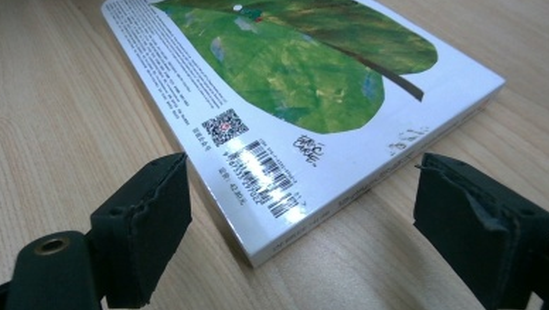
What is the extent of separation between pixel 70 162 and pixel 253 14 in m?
0.115

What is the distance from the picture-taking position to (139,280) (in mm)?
63

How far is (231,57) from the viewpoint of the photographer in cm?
14.6

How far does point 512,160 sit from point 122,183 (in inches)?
6.43

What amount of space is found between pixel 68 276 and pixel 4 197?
0.358ft

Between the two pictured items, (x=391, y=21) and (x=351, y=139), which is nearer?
(x=351, y=139)

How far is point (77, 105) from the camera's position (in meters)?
0.153

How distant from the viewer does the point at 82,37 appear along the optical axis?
181mm

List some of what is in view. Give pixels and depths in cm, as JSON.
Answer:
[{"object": "barcode", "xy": [266, 174], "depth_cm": 11.2}, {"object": "large green leaf", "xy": [289, 50], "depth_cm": 14.6}]

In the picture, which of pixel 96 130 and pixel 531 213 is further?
pixel 96 130

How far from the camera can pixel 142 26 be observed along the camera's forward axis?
0.545 ft

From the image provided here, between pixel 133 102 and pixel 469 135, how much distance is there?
158 millimetres

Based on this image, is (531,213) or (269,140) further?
(269,140)

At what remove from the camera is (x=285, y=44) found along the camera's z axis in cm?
14.9

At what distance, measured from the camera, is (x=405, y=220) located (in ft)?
0.379

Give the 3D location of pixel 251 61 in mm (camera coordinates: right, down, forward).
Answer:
(-11, -44, 143)

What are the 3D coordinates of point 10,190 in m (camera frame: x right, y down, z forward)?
(-0.111, 0.015, 0.129)

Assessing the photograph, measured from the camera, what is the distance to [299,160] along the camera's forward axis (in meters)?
0.114
